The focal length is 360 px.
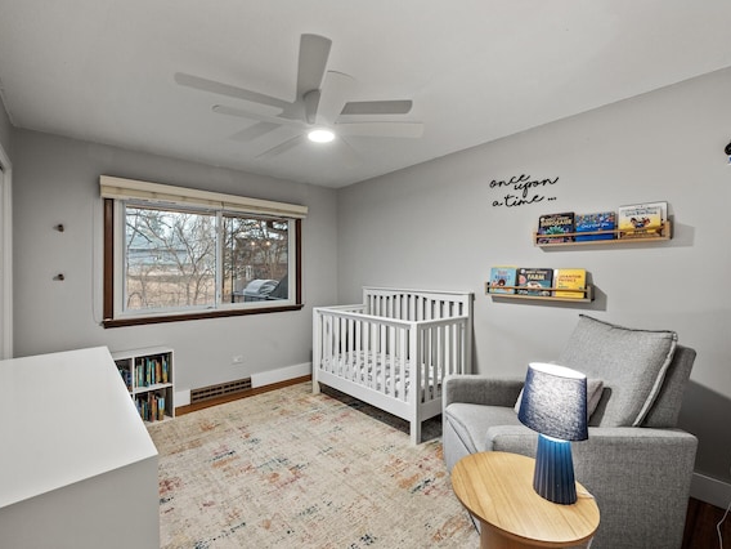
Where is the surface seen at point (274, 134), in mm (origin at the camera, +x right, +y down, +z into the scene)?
(-715, -1092, 2761)

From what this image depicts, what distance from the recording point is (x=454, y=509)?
190cm

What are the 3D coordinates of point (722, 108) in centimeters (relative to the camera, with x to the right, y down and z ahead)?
(190, -88, 197)

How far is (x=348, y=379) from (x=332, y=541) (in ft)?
5.15

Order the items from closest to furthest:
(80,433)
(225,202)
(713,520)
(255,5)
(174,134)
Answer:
1. (80,433)
2. (255,5)
3. (713,520)
4. (174,134)
5. (225,202)

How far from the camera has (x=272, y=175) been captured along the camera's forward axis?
3.87 meters

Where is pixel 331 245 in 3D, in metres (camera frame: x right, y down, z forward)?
(-0.44, -0.37, 4.49)

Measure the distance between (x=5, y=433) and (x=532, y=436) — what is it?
1900 mm

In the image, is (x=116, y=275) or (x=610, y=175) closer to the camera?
(x=610, y=175)

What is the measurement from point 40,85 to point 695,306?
3893mm

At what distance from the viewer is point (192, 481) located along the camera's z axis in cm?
211

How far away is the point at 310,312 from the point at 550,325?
8.45 feet

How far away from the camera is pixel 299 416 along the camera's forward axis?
3.03 meters

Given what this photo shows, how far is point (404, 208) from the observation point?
145 inches

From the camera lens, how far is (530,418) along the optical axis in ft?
4.32

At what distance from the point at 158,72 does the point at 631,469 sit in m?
2.92

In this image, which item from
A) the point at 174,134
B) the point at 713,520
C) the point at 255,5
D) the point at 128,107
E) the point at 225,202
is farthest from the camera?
the point at 225,202

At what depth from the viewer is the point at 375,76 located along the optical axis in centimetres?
193

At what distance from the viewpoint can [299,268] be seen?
13.6 ft

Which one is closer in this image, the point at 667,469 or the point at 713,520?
the point at 667,469

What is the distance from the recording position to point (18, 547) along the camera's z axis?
696 mm

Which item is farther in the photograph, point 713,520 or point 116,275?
point 116,275

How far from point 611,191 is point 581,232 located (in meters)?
0.30
